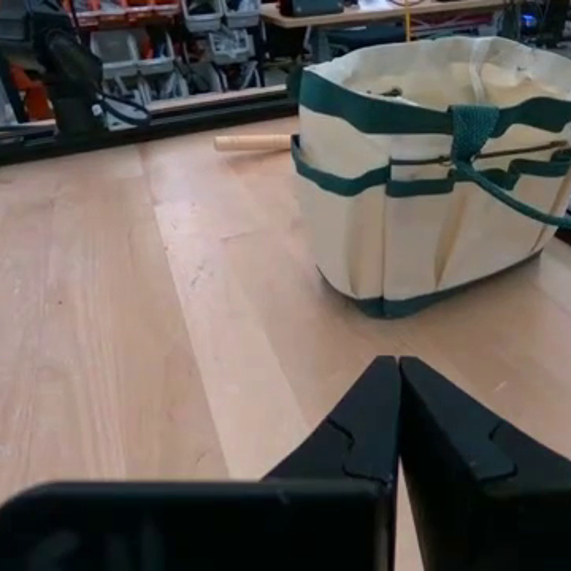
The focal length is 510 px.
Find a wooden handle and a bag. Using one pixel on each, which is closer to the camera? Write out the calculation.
Wooden handle: at (233, 141), depth ≈ 60.5 cm
Bag: at (441, 145), depth ≈ 25.9 cm
Compare the depths: 25.9 < 60.5
Closer: bag
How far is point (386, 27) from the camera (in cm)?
269.0
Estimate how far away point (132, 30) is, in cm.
204.5
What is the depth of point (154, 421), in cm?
28.1
